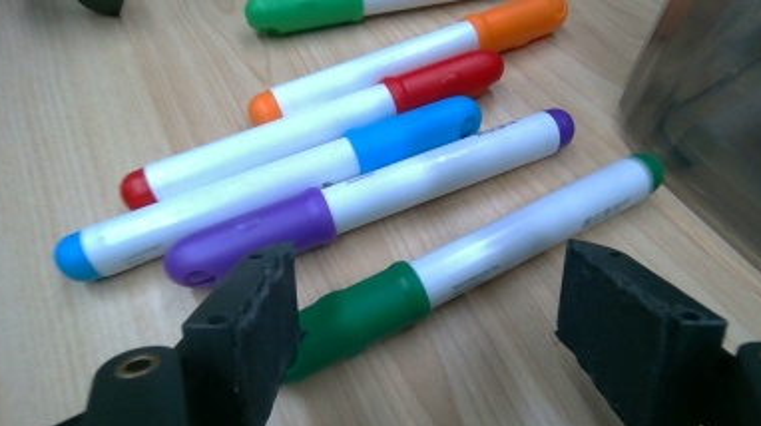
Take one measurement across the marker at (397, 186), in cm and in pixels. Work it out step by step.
True size ≈ 13.3 cm
Opposite edges: (167, 272), (572, 122)
Size in pixels = √((572 − 167)² + (272 − 122)²) = 432 px
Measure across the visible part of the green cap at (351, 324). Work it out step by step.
True size ≈ 1.6 cm
Opposite edges: (335, 290), (362, 348)
Size in pixels = √((362 − 335)² + (348 − 290)²) = 64 px
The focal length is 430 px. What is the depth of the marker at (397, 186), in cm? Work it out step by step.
Distance = focal length × true size / size in pixels = 430 × 13.3 / 432 = 13.2 cm
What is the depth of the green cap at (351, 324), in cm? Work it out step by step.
Distance = focal length × true size / size in pixels = 430 × 1.6 / 64 = 10.8 cm
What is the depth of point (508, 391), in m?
0.116
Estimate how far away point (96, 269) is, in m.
0.120
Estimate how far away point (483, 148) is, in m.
0.136
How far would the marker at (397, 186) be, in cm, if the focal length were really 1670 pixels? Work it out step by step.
Distance = focal length × true size / size in pixels = 1670 × 13.3 / 432 = 51.4 cm
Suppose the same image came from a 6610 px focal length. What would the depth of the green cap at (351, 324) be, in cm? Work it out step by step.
Distance = focal length × true size / size in pixels = 6610 × 1.6 / 64 = 165.2 cm
